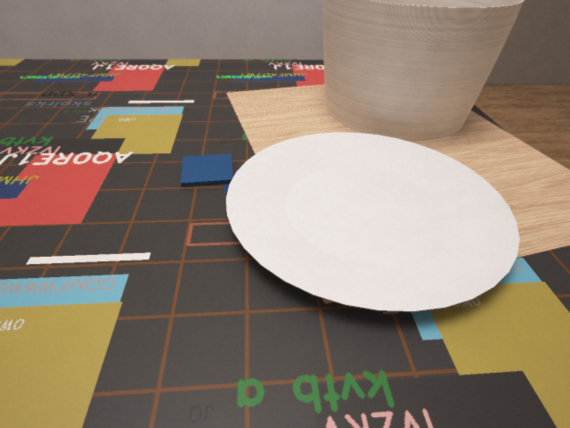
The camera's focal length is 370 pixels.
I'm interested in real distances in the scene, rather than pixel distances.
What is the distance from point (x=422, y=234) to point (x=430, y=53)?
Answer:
around 0.193 m
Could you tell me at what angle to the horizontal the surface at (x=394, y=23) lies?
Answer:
around 87°
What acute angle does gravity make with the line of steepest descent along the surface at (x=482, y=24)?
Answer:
around 3°
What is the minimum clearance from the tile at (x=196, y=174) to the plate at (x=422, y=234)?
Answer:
around 0.014 m
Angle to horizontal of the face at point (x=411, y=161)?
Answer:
around 13°
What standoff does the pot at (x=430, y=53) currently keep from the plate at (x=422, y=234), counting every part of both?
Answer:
around 0.026 m
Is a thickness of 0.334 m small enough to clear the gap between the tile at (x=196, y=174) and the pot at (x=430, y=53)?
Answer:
no
